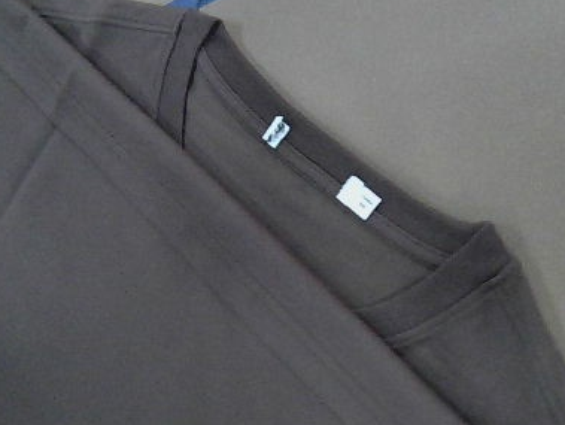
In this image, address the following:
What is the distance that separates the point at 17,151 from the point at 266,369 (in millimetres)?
202

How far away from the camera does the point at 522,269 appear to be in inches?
11.49

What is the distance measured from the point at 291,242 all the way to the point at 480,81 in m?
0.114

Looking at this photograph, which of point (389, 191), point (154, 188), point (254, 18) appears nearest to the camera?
point (389, 191)

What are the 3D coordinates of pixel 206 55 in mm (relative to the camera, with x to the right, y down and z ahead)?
(-38, -79, 355)

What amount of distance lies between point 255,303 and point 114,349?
0.098 meters

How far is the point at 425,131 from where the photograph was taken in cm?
31.1

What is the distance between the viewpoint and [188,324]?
367 millimetres

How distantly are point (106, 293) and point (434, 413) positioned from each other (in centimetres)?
19.5

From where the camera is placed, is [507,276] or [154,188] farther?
[154,188]

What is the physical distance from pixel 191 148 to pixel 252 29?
67 millimetres

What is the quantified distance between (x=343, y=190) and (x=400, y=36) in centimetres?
7.3

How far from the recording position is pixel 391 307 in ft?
1.031

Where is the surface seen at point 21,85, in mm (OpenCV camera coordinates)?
(-149, -72, 403)

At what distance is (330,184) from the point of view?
32.7 cm

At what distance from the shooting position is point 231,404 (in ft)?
1.158

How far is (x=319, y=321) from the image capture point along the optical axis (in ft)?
1.072

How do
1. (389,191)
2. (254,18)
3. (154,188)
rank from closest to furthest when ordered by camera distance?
(389,191) < (254,18) < (154,188)

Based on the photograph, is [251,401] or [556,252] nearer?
[556,252]

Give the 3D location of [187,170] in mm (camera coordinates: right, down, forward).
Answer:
(-49, -21, 356)

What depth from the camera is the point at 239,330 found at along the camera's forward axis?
13.87 inches

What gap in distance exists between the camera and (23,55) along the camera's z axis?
0.399 meters

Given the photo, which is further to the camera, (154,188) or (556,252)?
(154,188)
